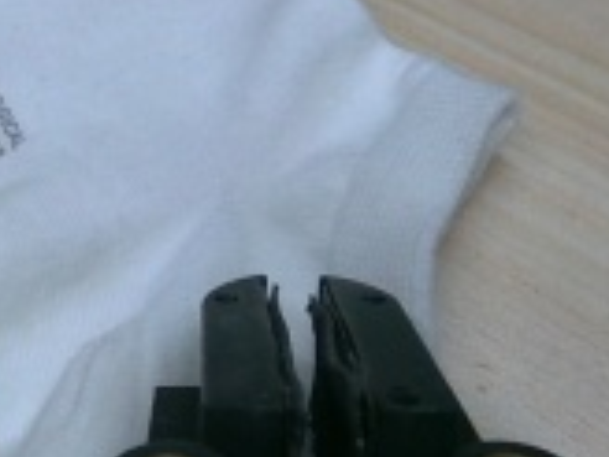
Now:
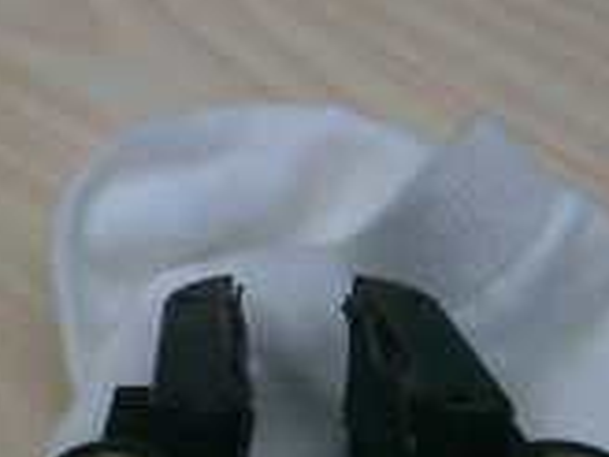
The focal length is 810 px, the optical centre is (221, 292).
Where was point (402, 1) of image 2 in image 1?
out of view
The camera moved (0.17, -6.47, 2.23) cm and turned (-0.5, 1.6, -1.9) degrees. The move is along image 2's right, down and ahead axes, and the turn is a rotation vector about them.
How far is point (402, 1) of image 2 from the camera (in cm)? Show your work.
In image 1: out of view, so can't triangulate
Depth ≈ 16.0 cm
